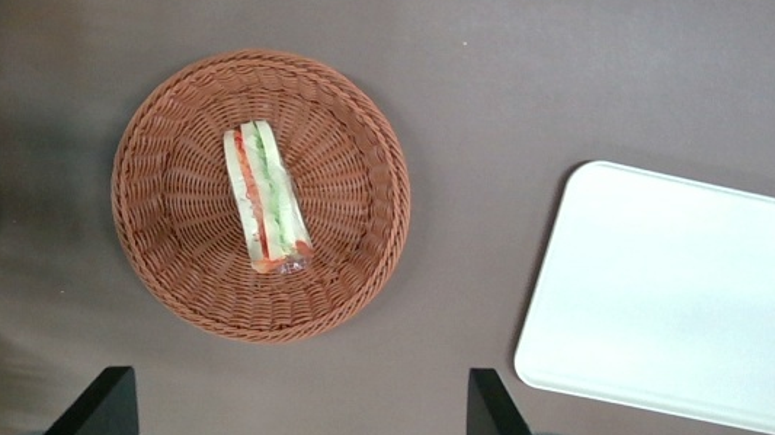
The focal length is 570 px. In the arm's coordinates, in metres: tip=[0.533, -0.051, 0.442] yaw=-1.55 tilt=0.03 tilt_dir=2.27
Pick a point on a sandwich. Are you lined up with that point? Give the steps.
Sandwich: pixel (265, 198)
Going straight down, the gripper lands at: (343, 170)
Offset right in the image ≈ -0.068 m
Offset up in the image ≈ -0.014 m
Image right, in the arm's axes = (cos(yaw), sin(yaw)) = (cos(-1.55), sin(-1.55)) = (0.021, -1.000)
Image up, in the arm's axes = (-sin(yaw), cos(yaw)) = (1.000, 0.021)
Move = offset right × image right + offset up × image up = -0.068 × (0.021, -1.000) + (-0.014) × (1.000, 0.021) = (-0.015, 0.068) m
Target = tip + move = (0.533, -0.051) + (-0.015, 0.068) = (0.518, 0.017) m
Distance to move = √((-0.015)² + 0.068²) = 0.070 m
Lined up (within 0.02 m)? 0.070 ≥ 0.02, so no
